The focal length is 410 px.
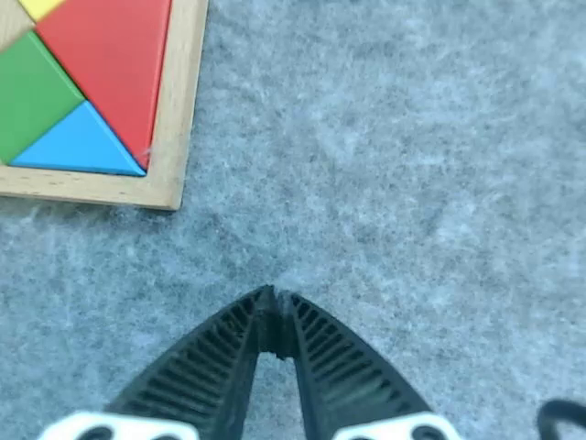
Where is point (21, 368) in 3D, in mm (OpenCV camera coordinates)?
(-94, 49, 138)

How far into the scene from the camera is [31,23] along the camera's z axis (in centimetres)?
14.5

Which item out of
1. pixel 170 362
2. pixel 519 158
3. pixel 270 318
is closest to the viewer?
pixel 170 362

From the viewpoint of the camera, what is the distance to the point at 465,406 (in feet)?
0.41

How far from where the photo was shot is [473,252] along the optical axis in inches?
5.20

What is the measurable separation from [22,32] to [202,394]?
14.2 centimetres

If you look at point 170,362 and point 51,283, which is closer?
point 170,362

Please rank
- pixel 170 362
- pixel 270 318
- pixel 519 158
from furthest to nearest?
pixel 519 158, pixel 270 318, pixel 170 362

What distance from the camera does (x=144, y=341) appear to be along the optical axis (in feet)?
0.45

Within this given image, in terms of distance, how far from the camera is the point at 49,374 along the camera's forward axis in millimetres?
136

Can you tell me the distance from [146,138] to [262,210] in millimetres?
45

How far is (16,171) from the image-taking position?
138 millimetres

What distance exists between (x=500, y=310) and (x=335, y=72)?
0.312ft

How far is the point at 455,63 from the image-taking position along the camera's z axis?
5.55 inches

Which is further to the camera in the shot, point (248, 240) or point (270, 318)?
point (248, 240)

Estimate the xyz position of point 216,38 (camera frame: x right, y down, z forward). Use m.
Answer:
(-0.032, -0.066, 0.150)

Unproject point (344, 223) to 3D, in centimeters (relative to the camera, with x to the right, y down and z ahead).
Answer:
(1.4, 0.1, 13.6)

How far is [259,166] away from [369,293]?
5.6cm

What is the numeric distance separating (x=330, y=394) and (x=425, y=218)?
0.07 meters

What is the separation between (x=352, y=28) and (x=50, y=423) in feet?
0.55

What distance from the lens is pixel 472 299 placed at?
0.13 m

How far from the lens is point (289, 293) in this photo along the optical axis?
132 millimetres

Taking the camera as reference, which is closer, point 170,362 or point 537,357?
point 170,362
